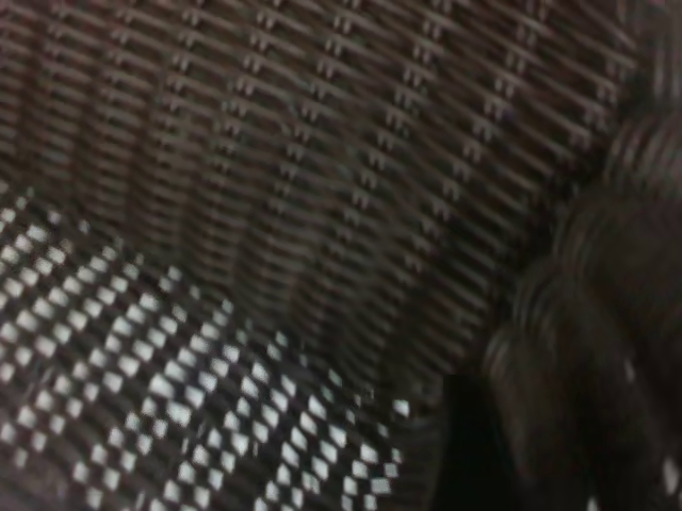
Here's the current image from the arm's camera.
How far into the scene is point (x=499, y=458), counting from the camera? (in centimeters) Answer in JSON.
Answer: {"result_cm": 9.6}
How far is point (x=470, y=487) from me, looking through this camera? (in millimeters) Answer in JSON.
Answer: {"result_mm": 88}
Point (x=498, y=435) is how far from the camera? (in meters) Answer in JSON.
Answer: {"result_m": 0.100}
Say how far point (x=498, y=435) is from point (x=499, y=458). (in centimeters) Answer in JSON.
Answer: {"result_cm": 0.5}
